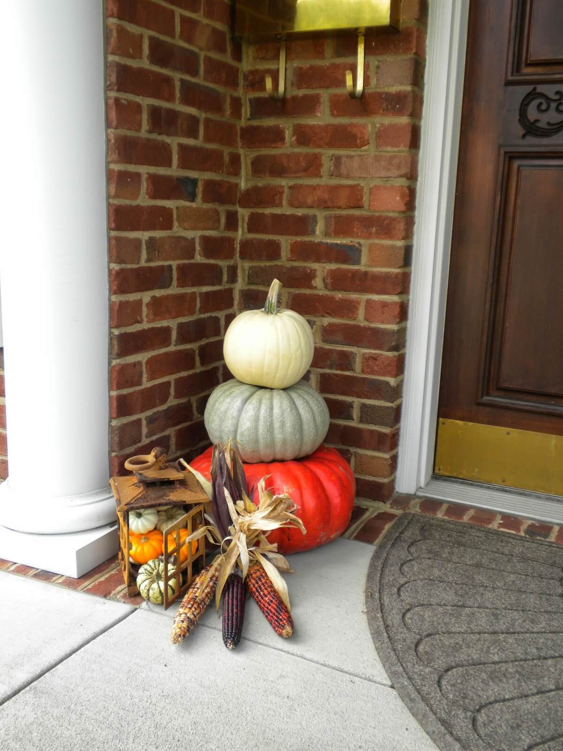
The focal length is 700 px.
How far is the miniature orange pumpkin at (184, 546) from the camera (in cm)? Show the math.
Opposite edges: (171, 531), (192, 556)
True size ≈ 8.5 cm
Size in pixels = sqrt((192 - 171)^2 + (556 - 531)^2) = 33 px
Depth = focal length * true size / size in pixels = 700 * 8.5 / 33 = 180.3 cm
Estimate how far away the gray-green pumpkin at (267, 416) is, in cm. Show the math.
Opposite edges: (203, 419), (329, 424)
True size ≈ 36.4 cm
Size in pixels = sqrt((329 - 203)^2 + (424 - 419)^2) = 126 px
Depth = focal length * true size / size in pixels = 700 * 36.4 / 126 = 202.2 cm
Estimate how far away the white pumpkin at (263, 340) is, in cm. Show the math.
Opposite edges: (235, 379), (300, 315)
True size ≈ 26.3 cm
Size in pixels = sqrt((300 - 235)^2 + (379 - 315)^2) = 91 px
Depth = focal length * true size / size in pixels = 700 * 26.3 / 91 = 202.3 cm
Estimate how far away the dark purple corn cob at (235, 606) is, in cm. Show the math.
Opposite edges: (236, 573), (229, 649)
True size ≈ 17.8 cm
Size in pixels = sqrt((236 - 229)^2 + (649 - 573)^2) = 76 px
Depth = focal length * true size / size in pixels = 700 * 17.8 / 76 = 163.9 cm
